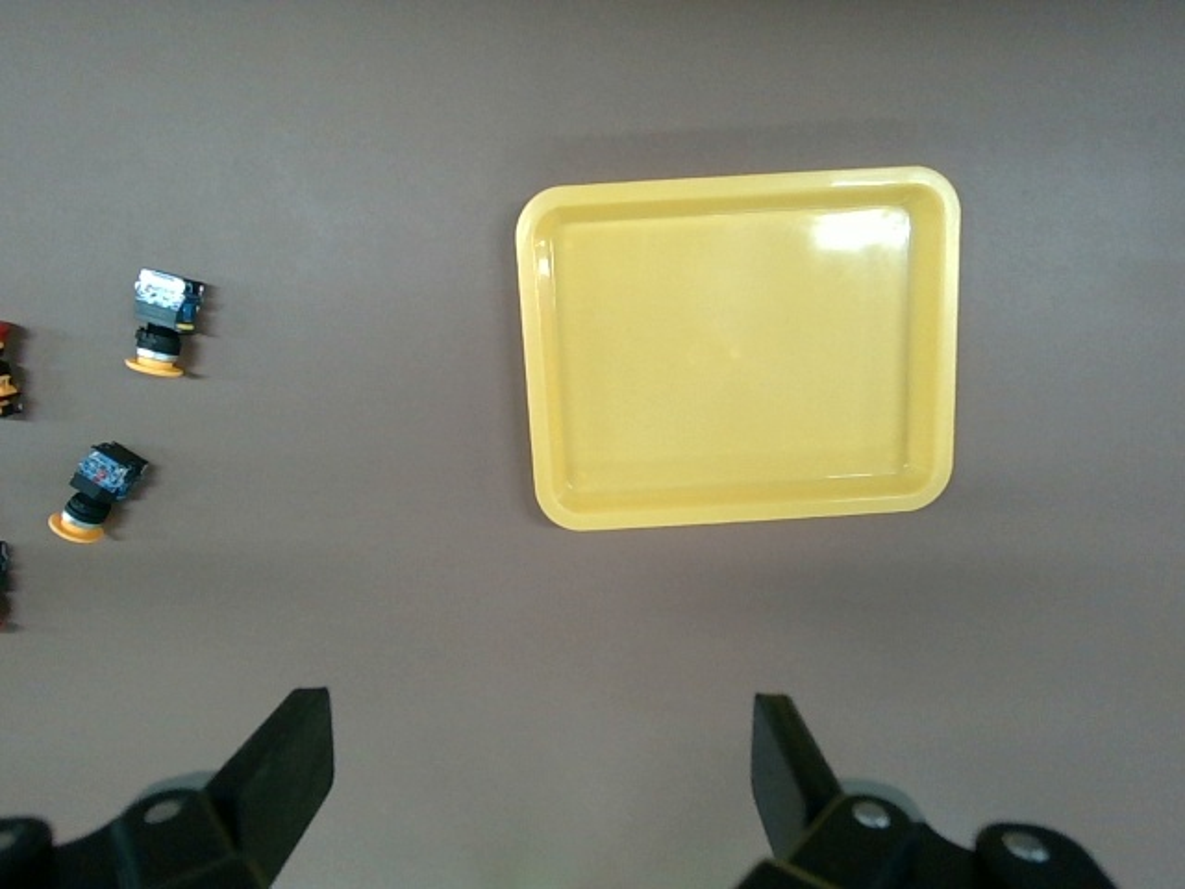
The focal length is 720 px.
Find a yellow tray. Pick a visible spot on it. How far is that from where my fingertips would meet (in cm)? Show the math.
Where the fingertips would meet: at (550, 708), depth ≈ 16.4 cm
Yellow tray: at (741, 341), depth ≈ 57.4 cm
Forward = object depth − fingertip depth = 57.4 − 16.4 = 41.0 cm
Right of the fingertips ≈ 12.6 cm
Down from the fingertips ≈ -14.4 cm
Total distance = √(forward² + right² + down²) = √(41.0² + 12.6² + (-14.4)²) = 45.2 cm
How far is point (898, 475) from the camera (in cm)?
59.3
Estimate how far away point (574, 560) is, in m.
0.605
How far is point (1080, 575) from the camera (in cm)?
60.7
